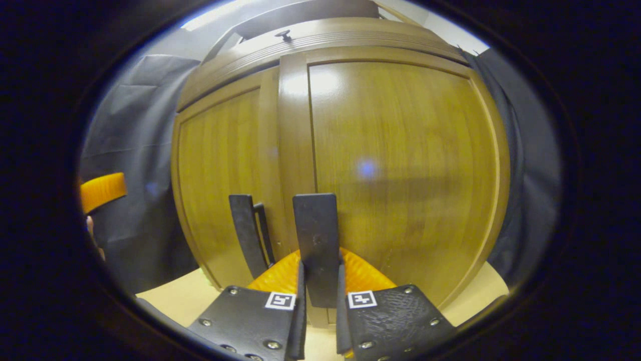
Looking at this photo, what's the depth of the point at (244, 159)? Give it in centimeters. Just the number.
17.4
What is the distance between the camera and the point at (358, 158)? Give it in centimeters. Just the number.
14.7
The point at (380, 128) or the point at (194, 252): which one is nearer the camera?
point at (380, 128)
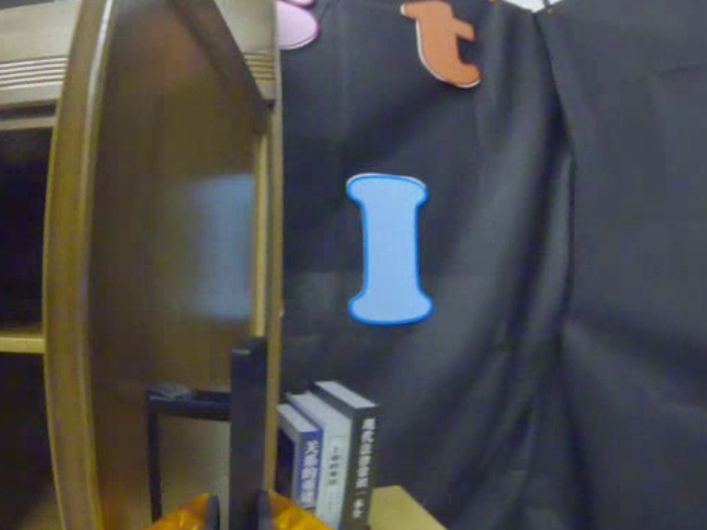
Looking at this photo, what's the depth of the point at (274, 39)? Give it in centimeters. Just the number.
41.1
What is the distance between the camera and the point at (465, 260)? Give it in centimeters. Just the number.
93.8
The point at (442, 71) or the point at (586, 495): which one is nearer the camera?
point at (586, 495)
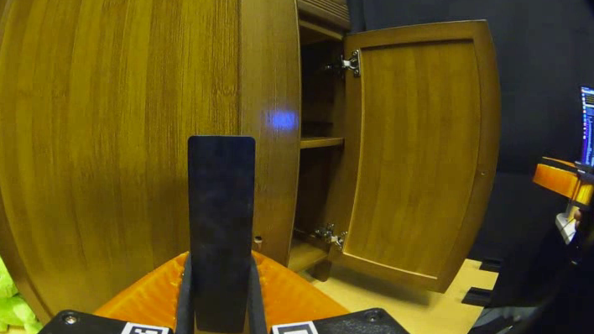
Looking at this photo, what's the depth of the point at (314, 167)? Give it in centimeters. Just the number.
50.5
What is the distance between the camera and the point at (386, 293)? Give it in centimeters. Just the number.
49.0
The point at (231, 294) or the point at (408, 160): which one is nearer the camera?
point at (231, 294)
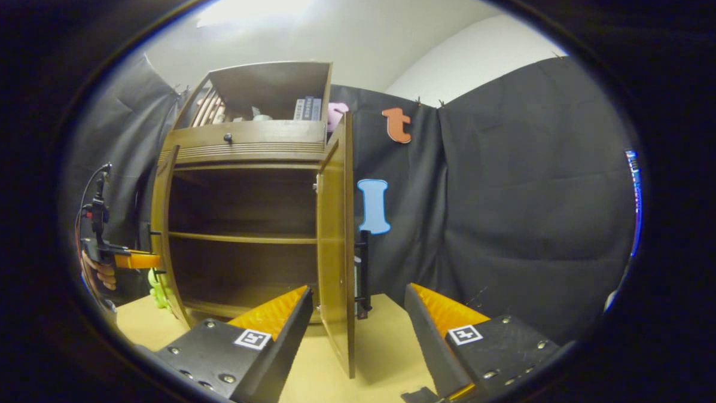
Looking at this photo, what's the depth of the point at (365, 172)? Give it in centimeters. Just the number.
102.7
What is the distance between the camera and the point at (349, 244)? Give it in centimeters. Just the number.
22.4
